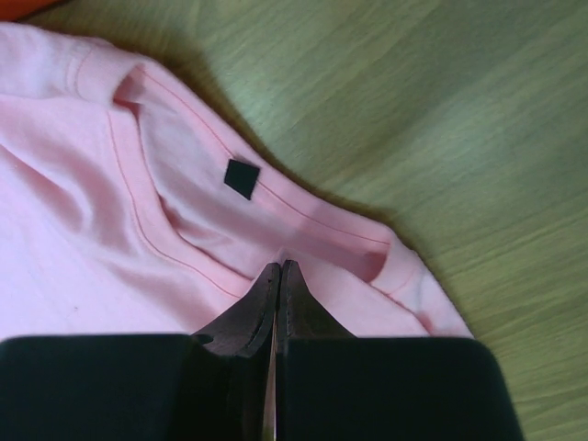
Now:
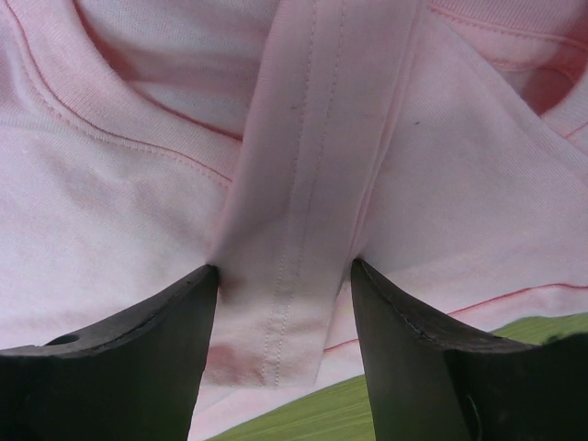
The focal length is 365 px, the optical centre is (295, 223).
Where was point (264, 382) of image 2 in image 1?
hidden
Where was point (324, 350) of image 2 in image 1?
hidden
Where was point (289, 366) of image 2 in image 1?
hidden
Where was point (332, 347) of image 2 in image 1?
hidden
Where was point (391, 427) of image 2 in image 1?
on the gripper
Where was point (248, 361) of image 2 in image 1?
hidden
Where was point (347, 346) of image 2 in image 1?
hidden
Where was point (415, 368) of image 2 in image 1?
on the gripper
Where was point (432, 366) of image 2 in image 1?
on the gripper
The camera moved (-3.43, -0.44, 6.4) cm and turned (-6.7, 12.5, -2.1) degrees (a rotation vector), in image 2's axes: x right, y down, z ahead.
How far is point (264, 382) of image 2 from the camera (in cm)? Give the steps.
In image 1: hidden, so can't triangulate
Estimated depth: about 16.7 cm
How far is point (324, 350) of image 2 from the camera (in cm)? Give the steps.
In image 1: hidden, so can't triangulate
Estimated depth: about 16.9 cm
